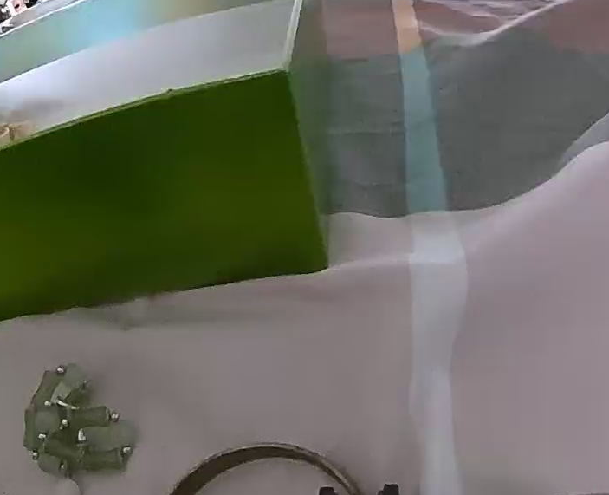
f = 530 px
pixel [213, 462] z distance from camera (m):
0.136
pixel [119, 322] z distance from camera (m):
0.179
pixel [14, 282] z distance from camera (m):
0.181
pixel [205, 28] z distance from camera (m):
0.318
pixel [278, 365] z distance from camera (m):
0.152
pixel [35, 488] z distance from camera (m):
0.141
